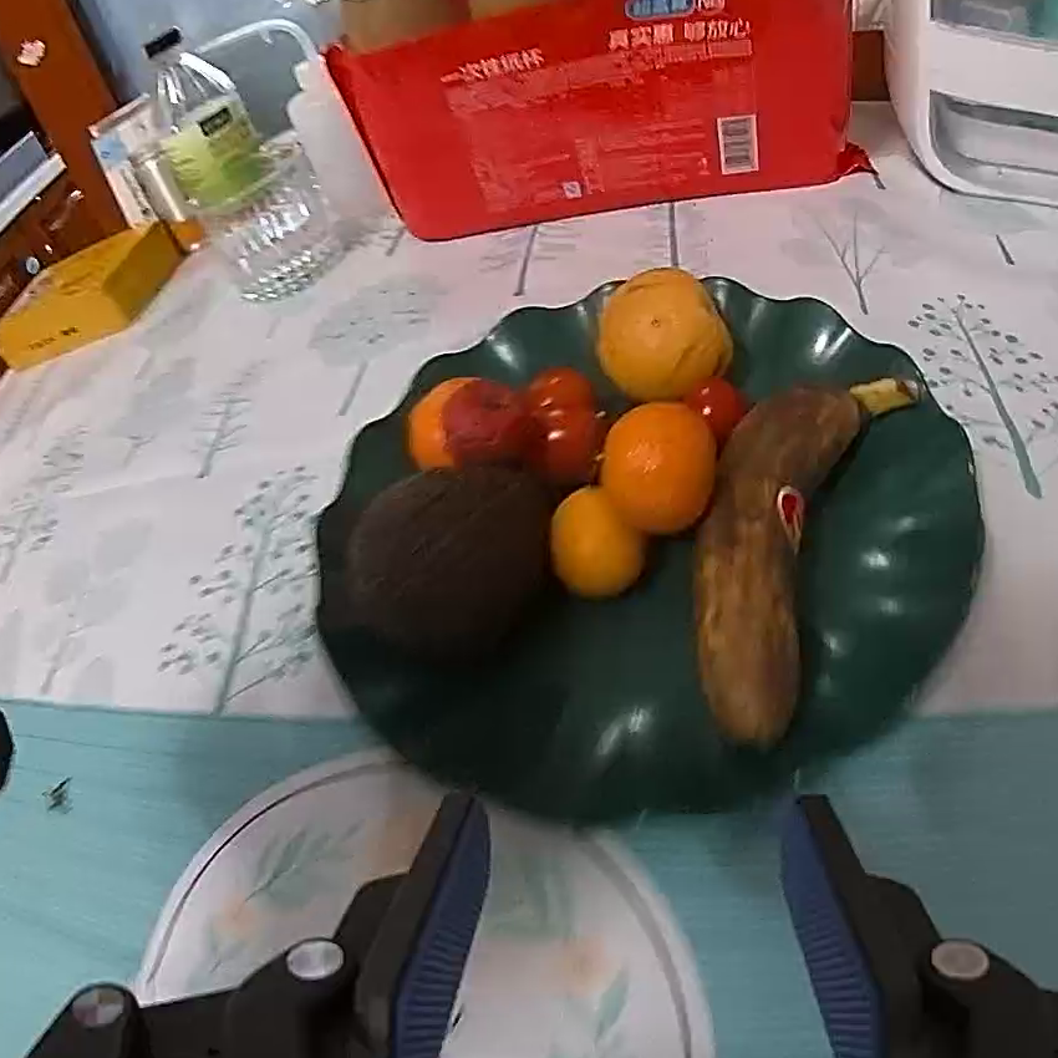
Now find how far the smaller red tomato @ (558, 390) is from the browned banana @ (787, 446). (in centimetres)
Answer: 10.1 centimeters.
Would you mind estimating how wide the red fruit @ (489, 430) is? (in centimetres)
Answer: 3.2 centimeters.
The smaller red tomato @ (558, 390) vs the browned banana, which is nearer the lens?
Answer: The browned banana.
So how far away from us is the green plate in this picture? (in centimetres)
Answer: 24.1 centimeters.
